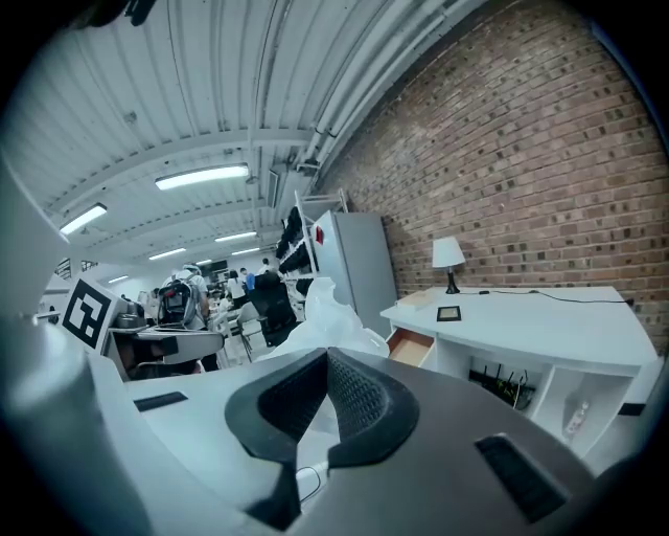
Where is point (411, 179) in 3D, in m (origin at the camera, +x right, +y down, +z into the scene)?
(0.649, -0.730, 1.111)

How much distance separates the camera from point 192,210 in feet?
8.276

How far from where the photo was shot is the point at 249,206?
3035mm

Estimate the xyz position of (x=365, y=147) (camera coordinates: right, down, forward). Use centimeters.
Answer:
(35.8, -130.0, 142.4)

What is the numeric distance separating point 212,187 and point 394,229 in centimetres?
303.9

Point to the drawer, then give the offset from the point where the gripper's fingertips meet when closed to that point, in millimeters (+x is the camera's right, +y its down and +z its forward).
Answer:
(410,344), offset (492, 416, 759)

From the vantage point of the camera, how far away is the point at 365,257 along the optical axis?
4.402 feet

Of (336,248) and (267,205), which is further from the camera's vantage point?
(267,205)

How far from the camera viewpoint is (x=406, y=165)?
3.645ft

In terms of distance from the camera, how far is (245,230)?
4.460m

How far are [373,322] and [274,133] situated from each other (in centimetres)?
236.9

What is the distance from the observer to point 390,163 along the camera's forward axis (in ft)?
4.057

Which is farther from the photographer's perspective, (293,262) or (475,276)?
(293,262)

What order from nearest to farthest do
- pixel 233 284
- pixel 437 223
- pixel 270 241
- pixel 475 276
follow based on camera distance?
pixel 475 276, pixel 437 223, pixel 233 284, pixel 270 241

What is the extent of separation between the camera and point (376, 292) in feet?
4.504

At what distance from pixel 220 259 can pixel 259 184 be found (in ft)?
8.960

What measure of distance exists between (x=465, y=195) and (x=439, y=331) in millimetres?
873

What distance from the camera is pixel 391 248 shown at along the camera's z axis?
1.509m
